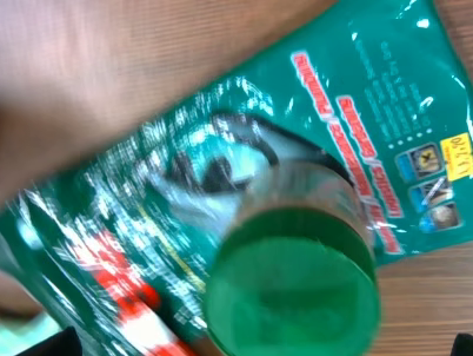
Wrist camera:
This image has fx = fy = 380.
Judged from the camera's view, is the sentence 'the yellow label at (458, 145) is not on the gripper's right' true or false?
False
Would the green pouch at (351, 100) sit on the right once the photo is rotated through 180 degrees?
No
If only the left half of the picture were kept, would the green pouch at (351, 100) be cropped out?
Yes
